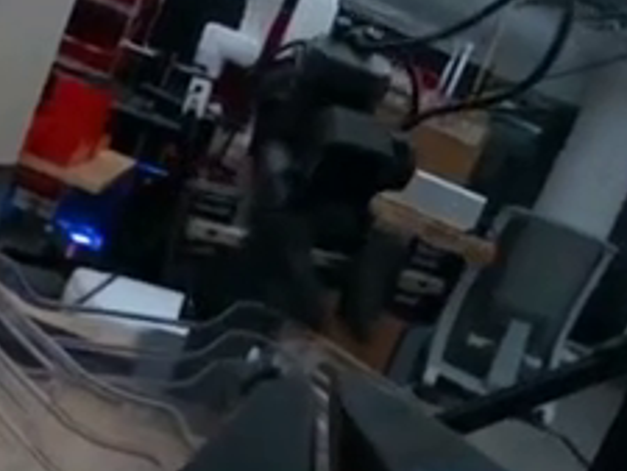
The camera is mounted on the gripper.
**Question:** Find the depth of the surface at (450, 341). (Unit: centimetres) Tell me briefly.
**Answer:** From the lens, the surface at (450, 341) is about 316.4cm away.

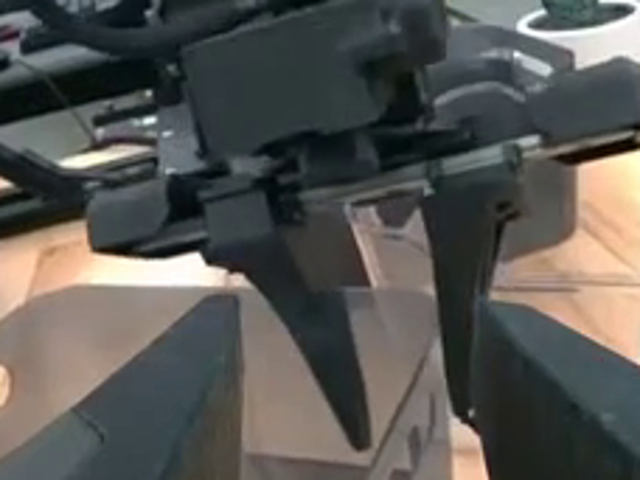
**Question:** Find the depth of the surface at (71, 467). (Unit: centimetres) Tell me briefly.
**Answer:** From the lens, the surface at (71, 467) is about 6.5cm away.

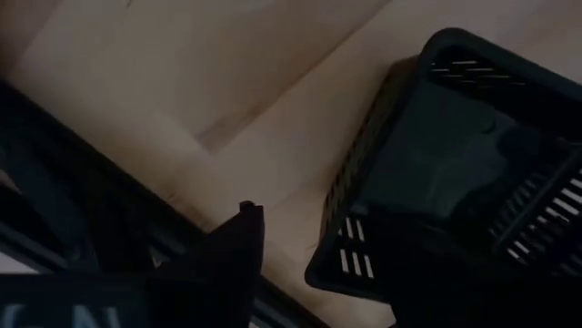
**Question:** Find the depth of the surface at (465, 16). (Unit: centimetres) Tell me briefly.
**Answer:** From the lens, the surface at (465, 16) is about 14.3cm away.

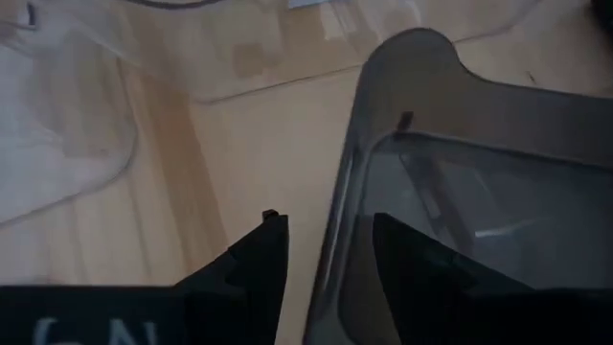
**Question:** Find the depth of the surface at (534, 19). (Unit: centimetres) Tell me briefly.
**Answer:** From the lens, the surface at (534, 19) is about 18.7cm away.

